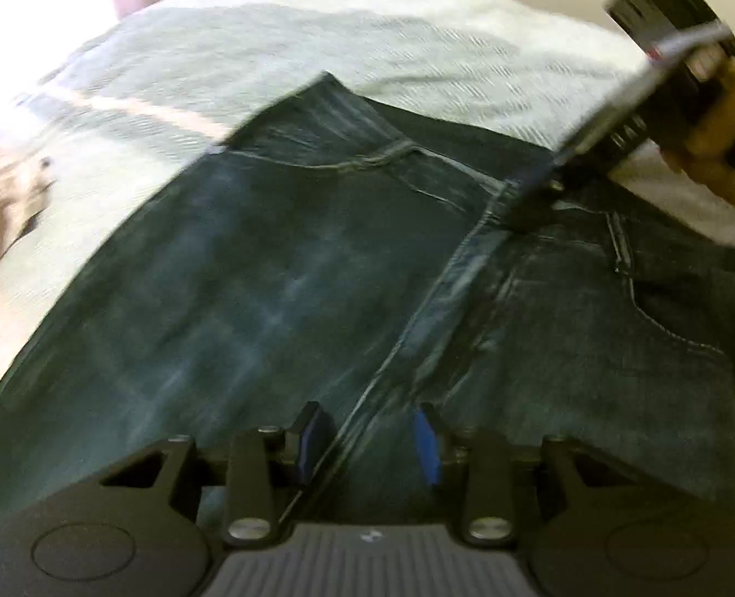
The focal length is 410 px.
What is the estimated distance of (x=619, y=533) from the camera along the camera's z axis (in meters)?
0.049

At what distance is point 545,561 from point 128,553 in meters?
0.065

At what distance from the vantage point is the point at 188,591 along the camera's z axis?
0.042m

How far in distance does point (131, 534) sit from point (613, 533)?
0.263ft

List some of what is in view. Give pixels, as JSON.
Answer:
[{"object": "bedspread", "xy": [326, 36]}]

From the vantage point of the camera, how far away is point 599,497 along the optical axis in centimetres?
6.0

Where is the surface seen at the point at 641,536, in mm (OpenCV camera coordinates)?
(45, 38, 48)

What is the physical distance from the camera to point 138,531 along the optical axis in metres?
0.052

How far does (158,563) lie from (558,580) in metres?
0.060

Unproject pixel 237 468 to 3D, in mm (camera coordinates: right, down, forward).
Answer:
(-29, 37, 82)

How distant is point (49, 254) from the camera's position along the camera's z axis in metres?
0.276

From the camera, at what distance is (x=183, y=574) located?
0.045 meters

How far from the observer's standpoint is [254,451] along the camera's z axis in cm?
9.2

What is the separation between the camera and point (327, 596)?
4.5 cm

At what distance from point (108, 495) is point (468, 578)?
0.217ft
